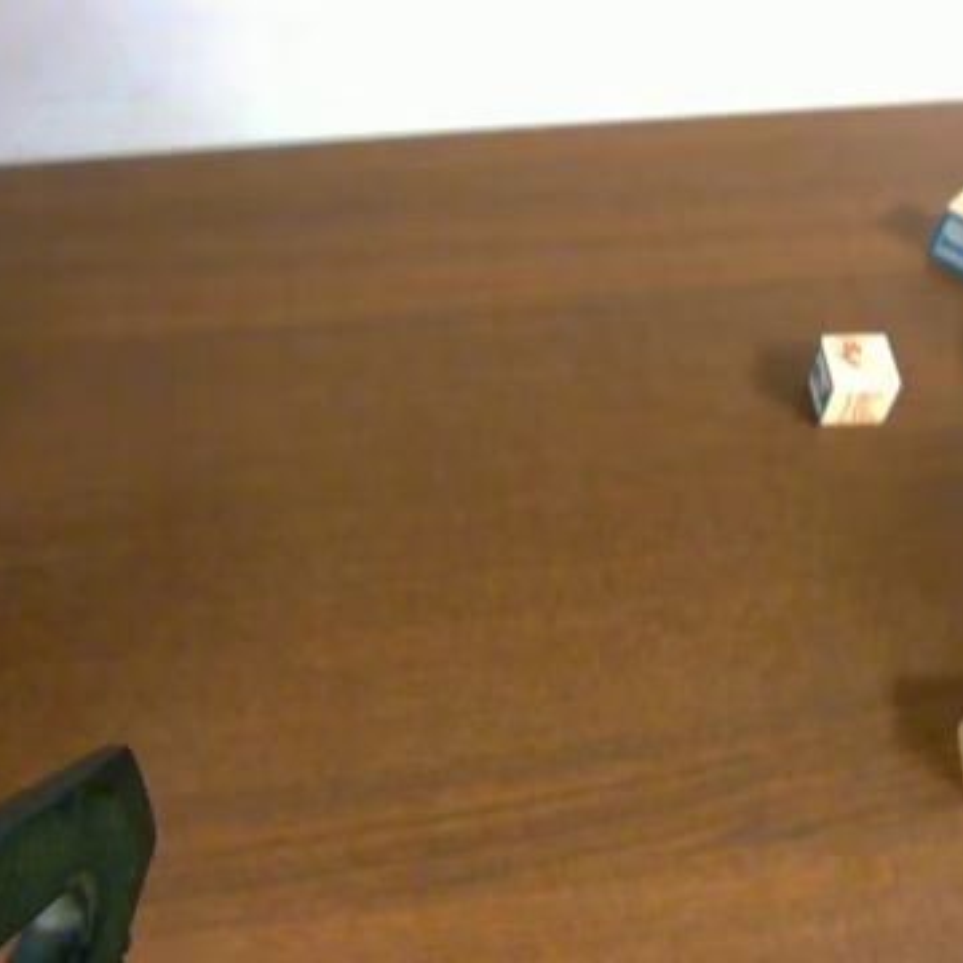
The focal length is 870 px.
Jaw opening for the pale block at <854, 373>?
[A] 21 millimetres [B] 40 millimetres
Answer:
[B]
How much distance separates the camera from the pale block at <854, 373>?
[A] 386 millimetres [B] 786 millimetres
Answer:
[A]
